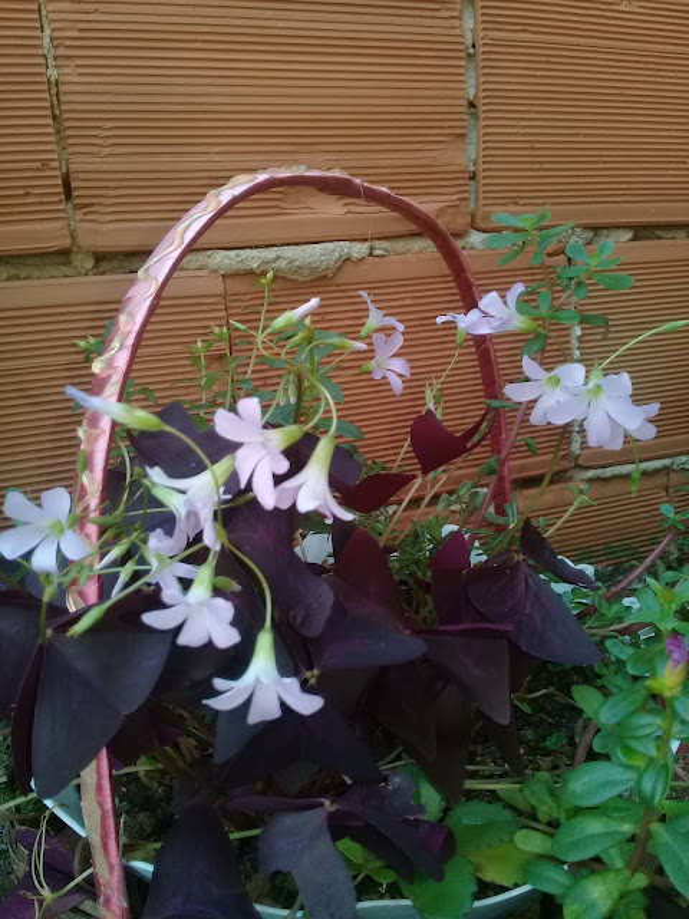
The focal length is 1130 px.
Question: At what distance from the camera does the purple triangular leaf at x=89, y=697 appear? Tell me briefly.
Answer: About 30.9 centimetres.

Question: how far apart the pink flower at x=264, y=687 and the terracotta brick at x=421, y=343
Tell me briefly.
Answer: Around 38.4 centimetres, point to point.

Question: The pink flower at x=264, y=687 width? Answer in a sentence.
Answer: I'd say 2.6 centimetres.

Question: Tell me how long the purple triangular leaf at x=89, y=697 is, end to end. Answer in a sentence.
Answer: I'd say 5.3 centimetres.

